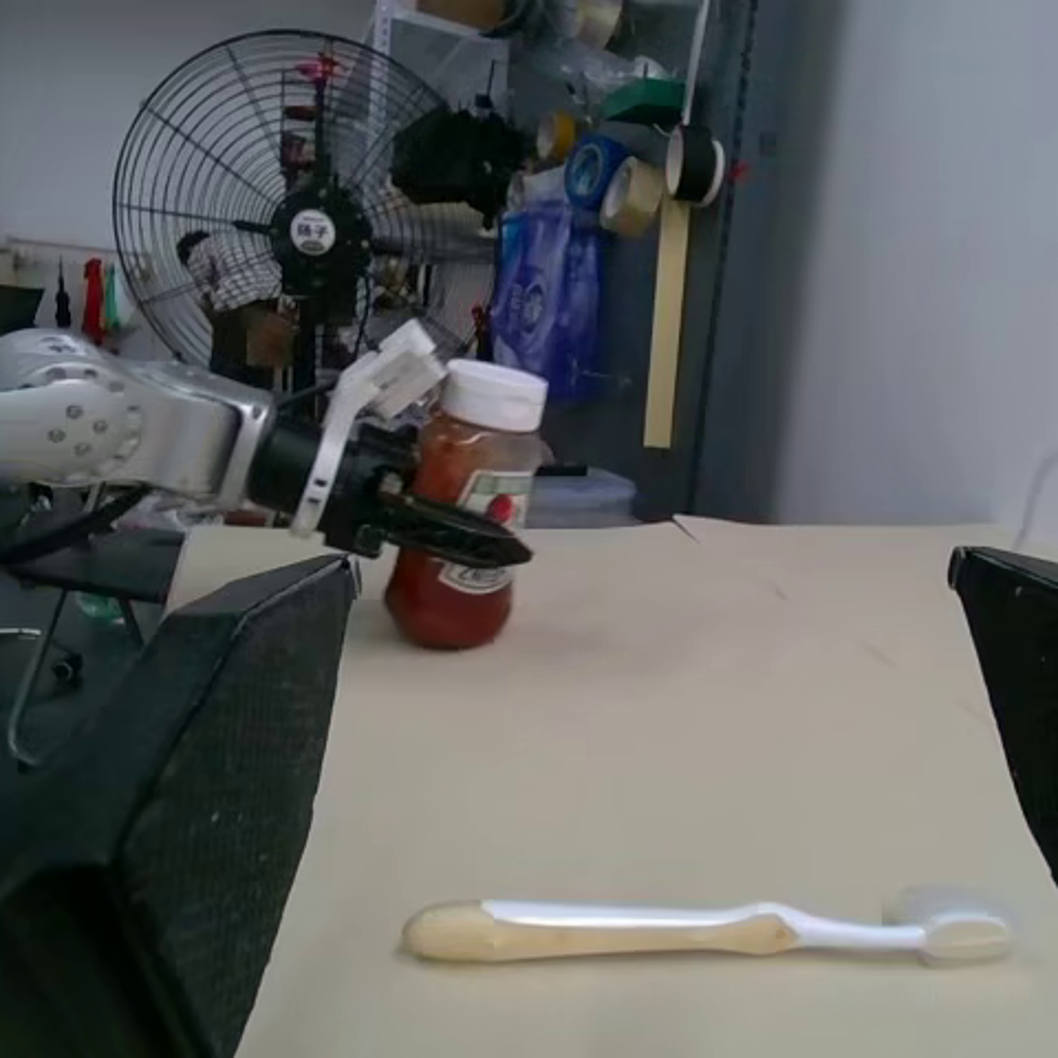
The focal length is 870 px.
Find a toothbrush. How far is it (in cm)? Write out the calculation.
Pixel: (946, 926)
Endpoints: (406, 926), (1010, 926)
Span in the image = 1010 - 406 = 604 px
Actual span ~ 18.7 cm
Depth = focal length * actual span / span in the image = 870 * 18.7 / 604 = 26.9 cm
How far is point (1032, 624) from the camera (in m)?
0.08
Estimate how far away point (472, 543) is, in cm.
42.4
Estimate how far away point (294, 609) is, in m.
0.08
